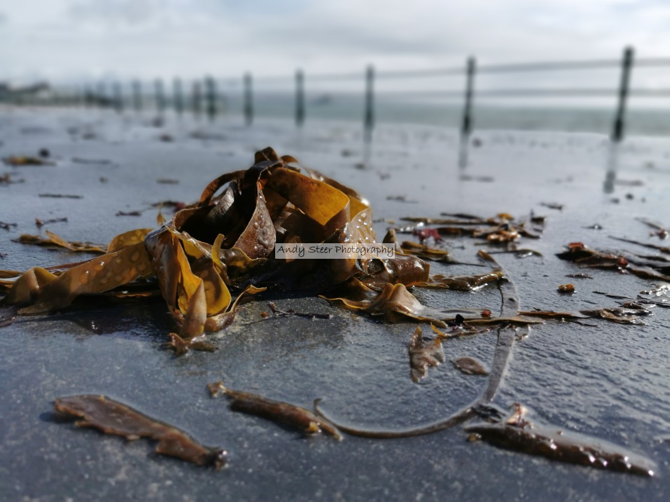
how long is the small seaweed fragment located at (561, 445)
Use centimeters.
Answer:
12.0 cm
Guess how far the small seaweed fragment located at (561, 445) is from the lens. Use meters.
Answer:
0.522 m
